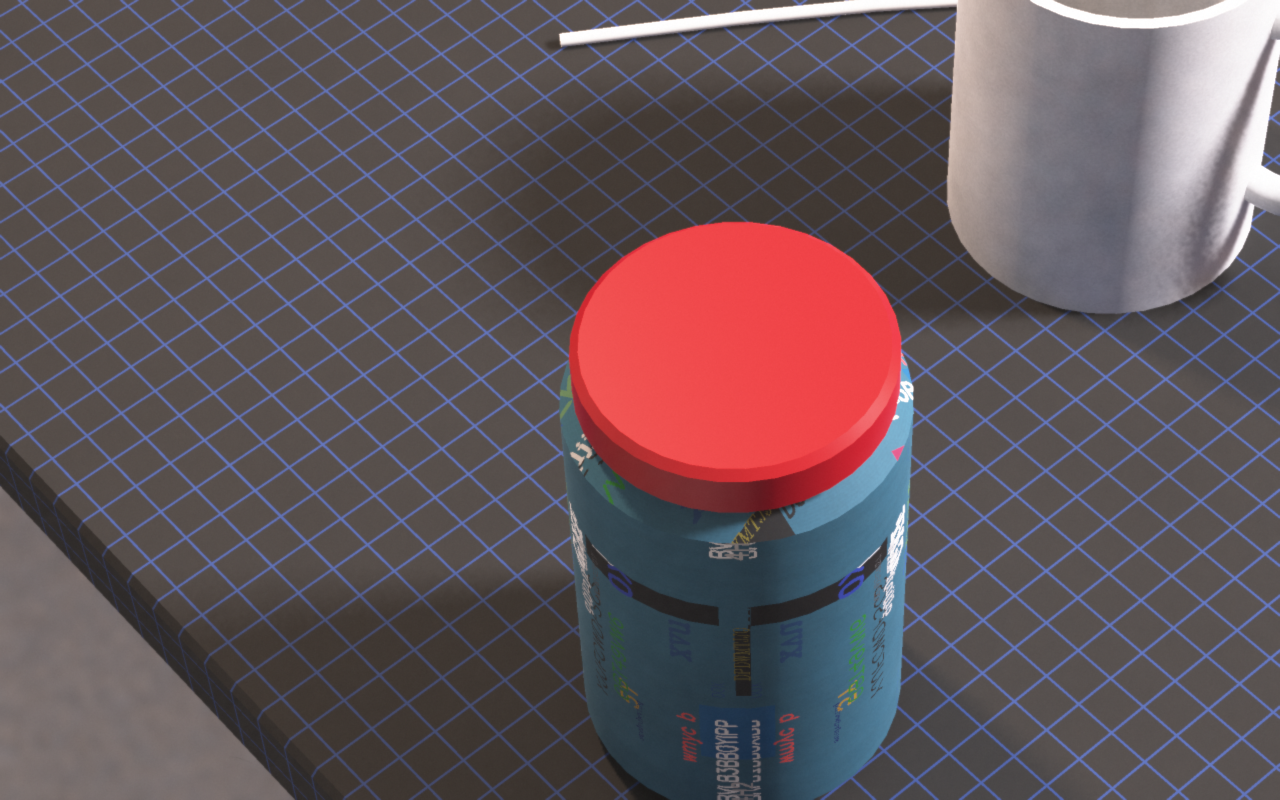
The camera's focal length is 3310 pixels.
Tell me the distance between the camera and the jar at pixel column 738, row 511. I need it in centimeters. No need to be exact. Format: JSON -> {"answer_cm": 71}
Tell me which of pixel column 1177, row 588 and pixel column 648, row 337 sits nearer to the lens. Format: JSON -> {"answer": "pixel column 648, row 337"}
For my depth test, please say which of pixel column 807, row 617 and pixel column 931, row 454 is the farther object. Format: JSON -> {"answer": "pixel column 931, row 454"}
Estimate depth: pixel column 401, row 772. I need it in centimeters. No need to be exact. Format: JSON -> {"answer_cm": 82}
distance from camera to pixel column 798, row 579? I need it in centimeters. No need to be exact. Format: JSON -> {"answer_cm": 72}
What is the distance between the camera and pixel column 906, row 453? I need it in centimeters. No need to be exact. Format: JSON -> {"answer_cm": 73}
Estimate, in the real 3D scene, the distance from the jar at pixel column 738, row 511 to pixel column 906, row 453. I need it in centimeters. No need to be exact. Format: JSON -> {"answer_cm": 5}
